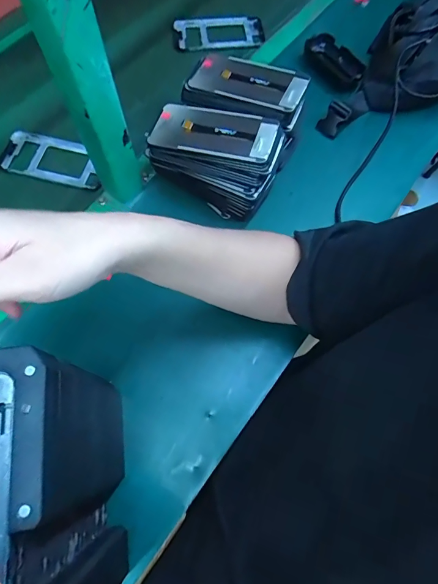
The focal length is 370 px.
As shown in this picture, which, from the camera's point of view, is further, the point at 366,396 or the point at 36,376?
the point at 366,396

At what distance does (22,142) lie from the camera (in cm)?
57.4

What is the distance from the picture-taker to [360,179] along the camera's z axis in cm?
64.3

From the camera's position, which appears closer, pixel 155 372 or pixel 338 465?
pixel 338 465

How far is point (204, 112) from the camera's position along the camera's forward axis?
48.6 centimetres

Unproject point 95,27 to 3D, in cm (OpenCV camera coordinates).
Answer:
(-10.6, -22.8, 32.0)

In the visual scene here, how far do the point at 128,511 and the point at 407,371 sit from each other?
32.3 cm

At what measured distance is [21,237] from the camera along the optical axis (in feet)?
0.707

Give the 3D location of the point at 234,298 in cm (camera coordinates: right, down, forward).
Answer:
(1.5, 0.6, 35.4)

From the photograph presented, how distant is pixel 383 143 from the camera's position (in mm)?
582

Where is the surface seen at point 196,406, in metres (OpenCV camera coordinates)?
(-0.026, 0.133, 0.429)

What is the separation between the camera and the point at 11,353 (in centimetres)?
23.7

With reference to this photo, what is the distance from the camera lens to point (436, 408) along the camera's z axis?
218 mm

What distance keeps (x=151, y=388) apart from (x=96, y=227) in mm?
244

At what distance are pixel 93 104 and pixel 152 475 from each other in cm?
39.6

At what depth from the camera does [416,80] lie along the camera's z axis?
0.566 meters

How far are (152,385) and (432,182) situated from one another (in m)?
1.417

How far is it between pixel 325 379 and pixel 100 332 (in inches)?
9.68

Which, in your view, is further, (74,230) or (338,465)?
(338,465)

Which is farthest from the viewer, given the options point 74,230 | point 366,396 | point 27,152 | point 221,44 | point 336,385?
point 221,44

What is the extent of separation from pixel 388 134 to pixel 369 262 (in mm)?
375

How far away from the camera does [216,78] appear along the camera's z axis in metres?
0.521

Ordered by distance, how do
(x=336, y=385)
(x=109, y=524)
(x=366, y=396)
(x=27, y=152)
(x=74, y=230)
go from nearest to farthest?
(x=74, y=230) < (x=366, y=396) < (x=336, y=385) < (x=109, y=524) < (x=27, y=152)
